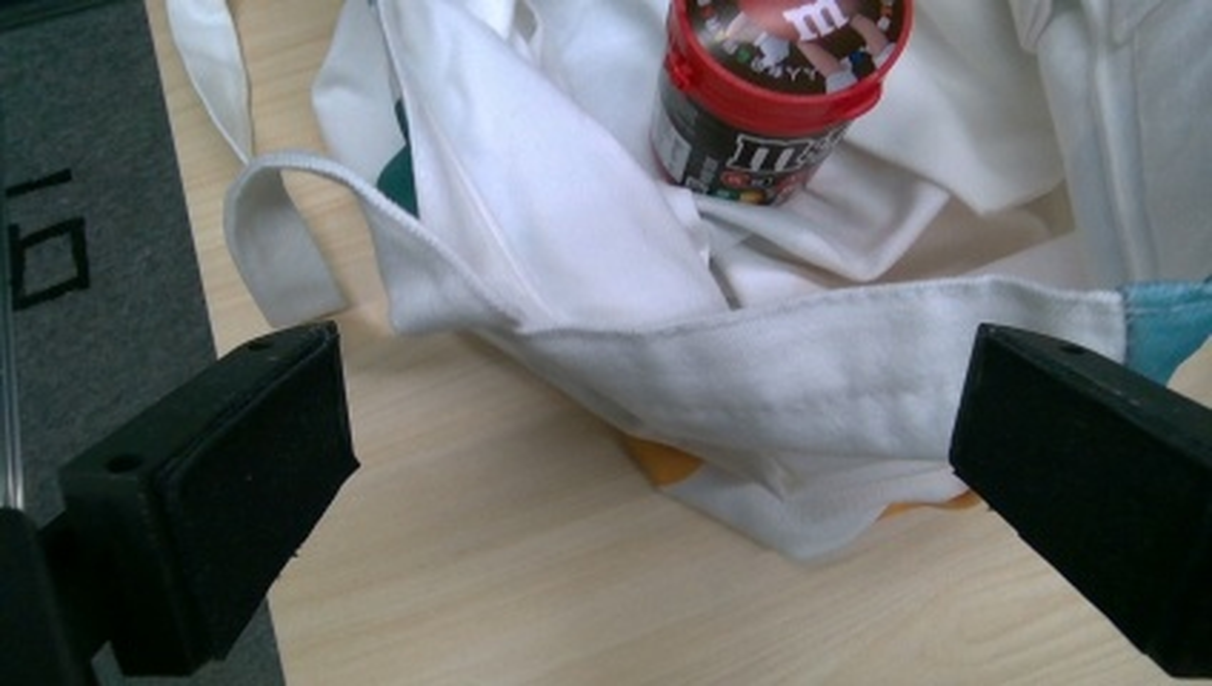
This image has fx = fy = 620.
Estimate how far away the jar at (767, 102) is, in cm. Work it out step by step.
Physical size: about 6.1 cm
Edges: (658, 102), (876, 102)
Size in pixels = 876 - 658 = 218 px
Depth = focal length * physical size / size in pixels = 620 * 6.1 / 218 = 17.3 cm
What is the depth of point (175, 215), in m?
0.943
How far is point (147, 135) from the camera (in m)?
0.984
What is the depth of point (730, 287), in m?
0.202
